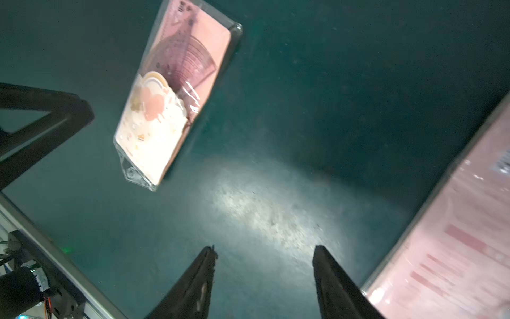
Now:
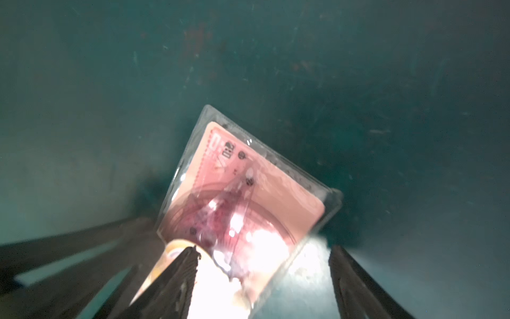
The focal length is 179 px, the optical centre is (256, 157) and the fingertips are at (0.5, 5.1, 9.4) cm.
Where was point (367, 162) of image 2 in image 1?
[274, 10]
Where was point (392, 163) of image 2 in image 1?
[289, 8]
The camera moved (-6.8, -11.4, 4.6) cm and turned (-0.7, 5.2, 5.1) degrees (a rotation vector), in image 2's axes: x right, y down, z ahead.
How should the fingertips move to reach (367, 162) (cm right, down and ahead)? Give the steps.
In image 1: (274, 10)
Lens distortion: small, but non-square pixels can throw off triangulation
Depth by eye ~ 9.5 cm
Right of the camera = (x - centre x) * depth / focal length = (367 - 256) * 9.5 / 179 = 5.9 cm
Down from the camera = (y - centre y) * depth / focal length = (162 - 157) * 9.5 / 179 = 0.3 cm
Offset = (right, down, depth) - fingertips = (5.9, 0.3, 9.5) - (0.5, 5.1, 9.4) = (5.4, -4.8, 0.1) cm
Would the fingertips close on that exact spot? no
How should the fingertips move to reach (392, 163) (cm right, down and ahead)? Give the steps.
In image 1: (289, 8)
Lens distortion: small, but non-square pixels can throw off triangulation
Depth by eye ~ 9.2 cm
Right of the camera = (x - centre x) * depth / focal length = (392 - 256) * 9.2 / 179 = 7.0 cm
Down from the camera = (y - centre y) * depth / focal length = (163 - 157) * 9.2 / 179 = 0.3 cm
Offset = (right, down, depth) - fingertips = (7.0, 0.3, 9.2) - (0.5, 5.1, 9.4) = (6.5, -4.8, -0.2) cm
Would the fingertips close on that exact spot? no
